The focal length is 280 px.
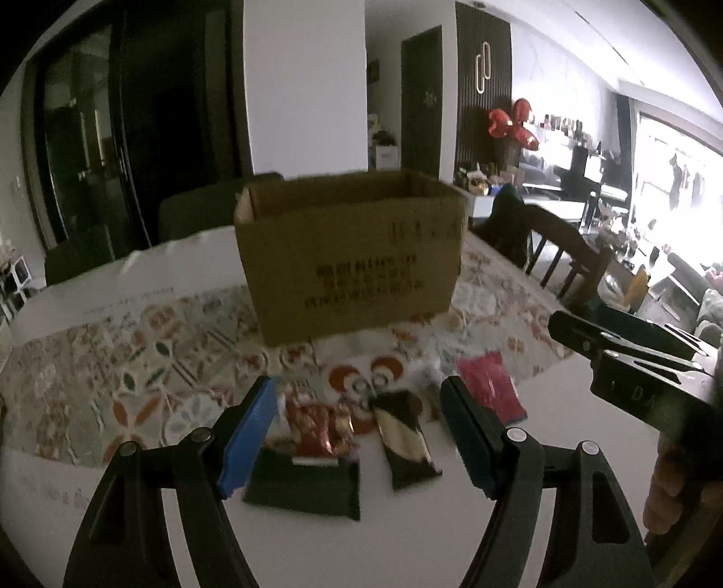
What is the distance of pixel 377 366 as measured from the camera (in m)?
0.283

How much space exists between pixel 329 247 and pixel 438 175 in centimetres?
274.1

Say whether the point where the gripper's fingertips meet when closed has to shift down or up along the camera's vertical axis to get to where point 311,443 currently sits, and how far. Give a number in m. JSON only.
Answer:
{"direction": "down", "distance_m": 0.070}

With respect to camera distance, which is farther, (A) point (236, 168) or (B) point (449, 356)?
(A) point (236, 168)

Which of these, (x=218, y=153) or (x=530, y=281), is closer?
(x=530, y=281)

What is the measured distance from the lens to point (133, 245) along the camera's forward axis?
1239 mm

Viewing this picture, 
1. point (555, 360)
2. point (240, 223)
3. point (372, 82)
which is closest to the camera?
point (240, 223)

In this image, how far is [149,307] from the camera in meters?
0.372

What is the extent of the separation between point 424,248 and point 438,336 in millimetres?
105

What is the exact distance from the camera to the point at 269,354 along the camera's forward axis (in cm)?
29.6

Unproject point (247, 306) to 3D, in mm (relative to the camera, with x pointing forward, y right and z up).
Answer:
(367, -154, 2)

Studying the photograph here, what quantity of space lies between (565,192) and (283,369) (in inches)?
150.08

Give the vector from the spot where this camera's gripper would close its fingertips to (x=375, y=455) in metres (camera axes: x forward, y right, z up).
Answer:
(0.075, 0.015, -0.086)

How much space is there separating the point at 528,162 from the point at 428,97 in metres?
1.276

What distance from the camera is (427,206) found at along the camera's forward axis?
242 mm

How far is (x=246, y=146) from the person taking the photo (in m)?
1.094

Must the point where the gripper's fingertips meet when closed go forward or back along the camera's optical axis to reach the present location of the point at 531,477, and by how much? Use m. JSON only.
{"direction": "back", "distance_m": 0.077}

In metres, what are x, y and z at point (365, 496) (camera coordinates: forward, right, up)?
(0.178, 0.005, -0.144)

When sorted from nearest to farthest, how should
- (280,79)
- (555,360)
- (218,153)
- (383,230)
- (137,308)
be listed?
(383,230), (555,360), (137,308), (280,79), (218,153)

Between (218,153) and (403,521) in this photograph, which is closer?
(403,521)

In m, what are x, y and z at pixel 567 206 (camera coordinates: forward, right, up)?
(2.384, 2.423, 1.172)

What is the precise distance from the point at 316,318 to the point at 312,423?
4.63 inches

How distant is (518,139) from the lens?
1.868 m

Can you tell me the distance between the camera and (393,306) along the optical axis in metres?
0.312

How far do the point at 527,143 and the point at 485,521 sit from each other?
2.742 meters

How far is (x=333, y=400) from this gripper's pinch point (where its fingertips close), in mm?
132

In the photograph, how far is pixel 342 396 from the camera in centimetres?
25.4
